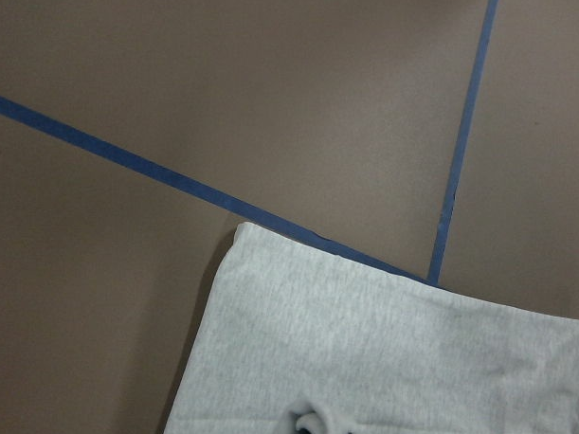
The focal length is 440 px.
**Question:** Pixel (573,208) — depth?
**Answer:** Close to 39.2 cm.

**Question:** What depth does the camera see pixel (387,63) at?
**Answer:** About 35.7 cm.

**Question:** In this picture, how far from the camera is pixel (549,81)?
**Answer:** Roughly 41.5 cm.

